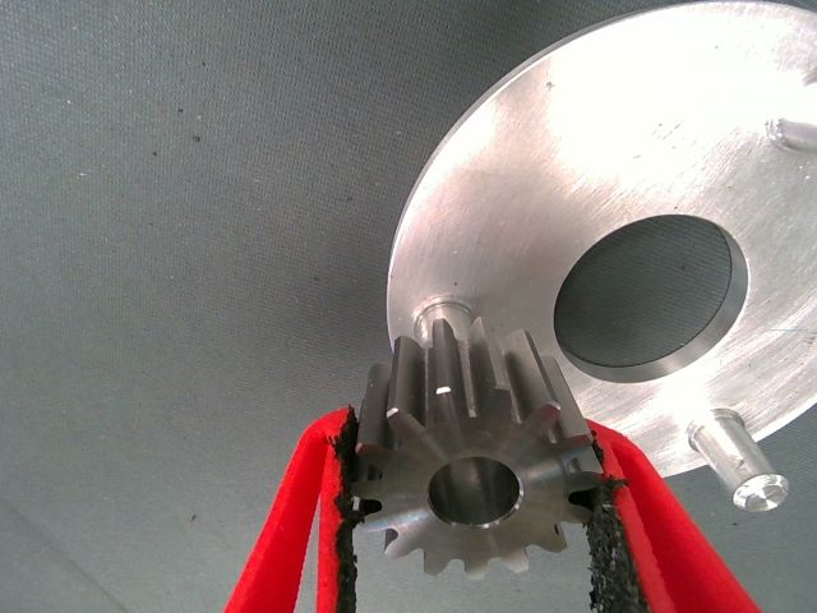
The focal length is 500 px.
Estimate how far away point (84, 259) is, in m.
0.123
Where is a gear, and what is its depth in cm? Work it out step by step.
Pixel: (475, 439)
Edges: (358, 437), (596, 460)
Span in pixels = √((596 − 358)² + (460 − 437)²) = 239 px
True span ≈ 3.8 cm
Distance from the camera = focal length × true span ÷ span in pixels = 500 × 3.8 ÷ 239 = 7.9 cm
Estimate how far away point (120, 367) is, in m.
0.139
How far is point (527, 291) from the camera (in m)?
0.126
